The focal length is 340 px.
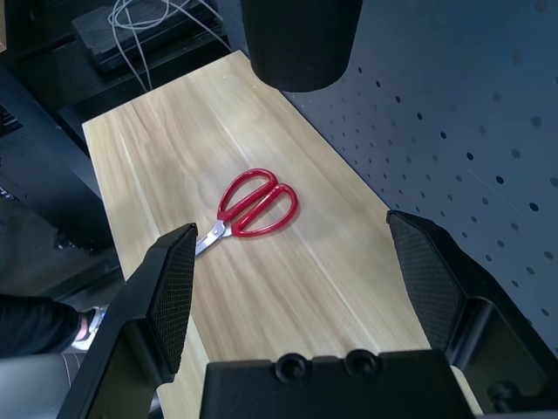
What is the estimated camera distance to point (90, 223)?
106.0cm

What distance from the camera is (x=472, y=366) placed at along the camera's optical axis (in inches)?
3.35

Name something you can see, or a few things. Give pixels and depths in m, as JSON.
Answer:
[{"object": "scissors", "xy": [253, 205], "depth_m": 0.407}]

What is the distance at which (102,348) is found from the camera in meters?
0.073

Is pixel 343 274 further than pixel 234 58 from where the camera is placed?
No

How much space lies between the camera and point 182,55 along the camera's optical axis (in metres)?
0.878

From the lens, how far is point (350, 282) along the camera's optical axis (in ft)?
1.105

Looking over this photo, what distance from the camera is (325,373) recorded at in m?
0.063

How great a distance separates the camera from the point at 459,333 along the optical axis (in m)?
0.085

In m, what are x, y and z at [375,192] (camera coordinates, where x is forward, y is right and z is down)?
(0.384, 0.113, -0.018)

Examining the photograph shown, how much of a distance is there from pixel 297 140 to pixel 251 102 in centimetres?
10.9

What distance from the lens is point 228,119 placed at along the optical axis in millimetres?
495

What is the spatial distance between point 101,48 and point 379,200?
77.6cm

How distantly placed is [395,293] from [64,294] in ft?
3.508

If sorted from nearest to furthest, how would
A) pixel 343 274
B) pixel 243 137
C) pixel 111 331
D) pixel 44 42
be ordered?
pixel 111 331 → pixel 343 274 → pixel 243 137 → pixel 44 42

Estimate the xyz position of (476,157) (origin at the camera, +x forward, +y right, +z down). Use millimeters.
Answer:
(221, 131, -33)

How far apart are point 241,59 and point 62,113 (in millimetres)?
489

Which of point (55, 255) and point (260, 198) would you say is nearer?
point (260, 198)
